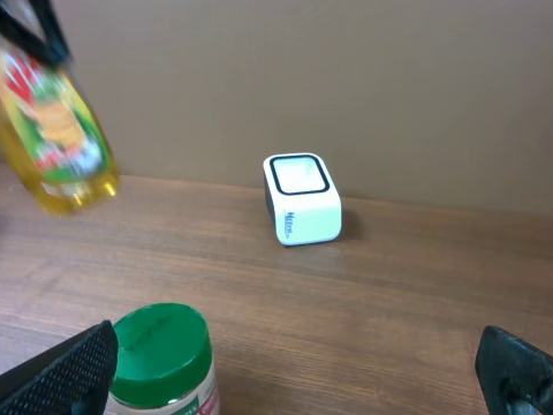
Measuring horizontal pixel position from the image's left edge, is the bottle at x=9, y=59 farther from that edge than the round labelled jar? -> no
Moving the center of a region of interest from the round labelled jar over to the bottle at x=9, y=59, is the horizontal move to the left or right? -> left
